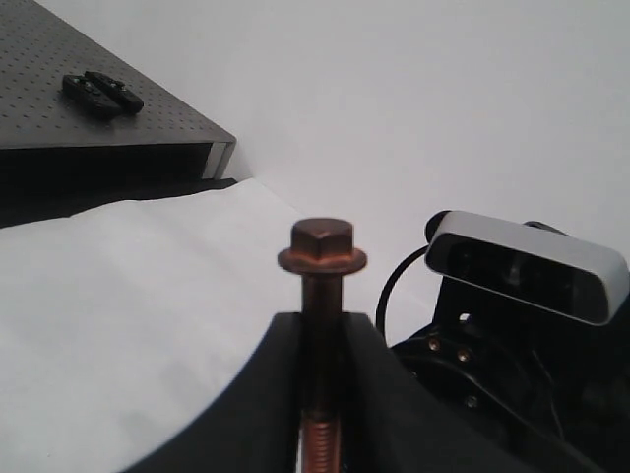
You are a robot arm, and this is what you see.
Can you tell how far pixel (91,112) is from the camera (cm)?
66.8 cm
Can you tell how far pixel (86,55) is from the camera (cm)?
88.6 cm
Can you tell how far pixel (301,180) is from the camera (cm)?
85.0 cm
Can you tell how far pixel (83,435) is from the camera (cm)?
34.3 cm
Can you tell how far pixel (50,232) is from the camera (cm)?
51.3 cm
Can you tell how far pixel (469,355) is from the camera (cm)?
19.7 cm
